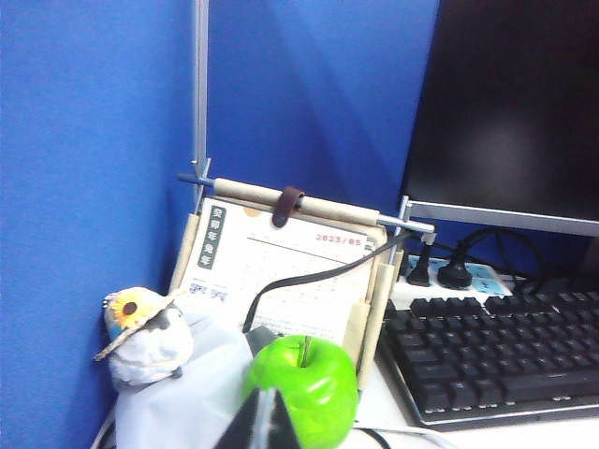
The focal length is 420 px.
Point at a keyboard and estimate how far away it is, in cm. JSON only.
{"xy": [512, 359], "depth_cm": 38.6}
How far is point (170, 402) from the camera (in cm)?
28.0
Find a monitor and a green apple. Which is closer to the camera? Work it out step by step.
Monitor: at (504, 153), depth ~ 40.0 cm
Green apple: at (311, 369), depth ~ 28.2 cm
Compare the depths: 28.2 < 40.0
Closer to the camera: green apple
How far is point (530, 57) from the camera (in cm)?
36.6
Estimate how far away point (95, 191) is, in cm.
27.9
